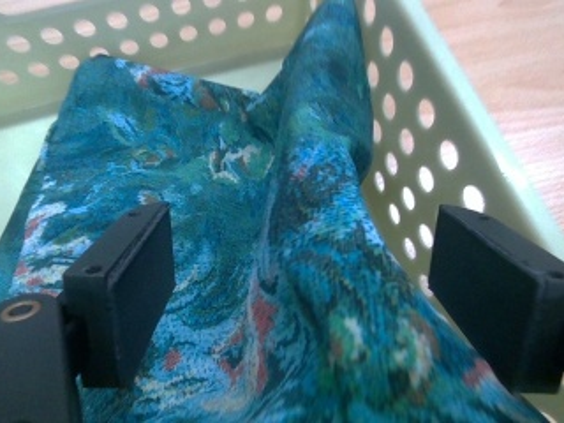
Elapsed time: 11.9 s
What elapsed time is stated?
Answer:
11.9 s
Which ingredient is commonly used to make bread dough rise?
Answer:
Yeast
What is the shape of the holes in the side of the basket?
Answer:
Round to oval
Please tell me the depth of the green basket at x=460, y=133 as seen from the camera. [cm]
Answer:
10.5
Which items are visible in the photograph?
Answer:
A multicoloured cloth, a perforated plastic basket, dark gripper fingers and a wood-patterned surface are visible.
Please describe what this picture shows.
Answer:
The picture shows a predominantly blue patterned cloth, partly raised into a fold, between two dark gripper fingers in a pale green perforated basket.
